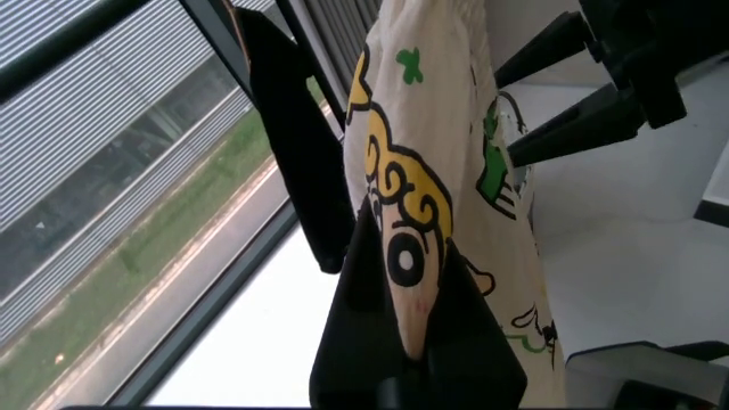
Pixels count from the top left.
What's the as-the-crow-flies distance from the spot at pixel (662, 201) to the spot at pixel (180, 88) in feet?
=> 5.5
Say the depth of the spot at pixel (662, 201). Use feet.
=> 4.0
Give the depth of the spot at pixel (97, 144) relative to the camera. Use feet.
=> 3.9
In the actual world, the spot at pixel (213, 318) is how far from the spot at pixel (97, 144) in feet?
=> 2.7
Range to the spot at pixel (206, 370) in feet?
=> 4.7
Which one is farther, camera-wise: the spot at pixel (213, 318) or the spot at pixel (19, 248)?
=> spot at pixel (213, 318)
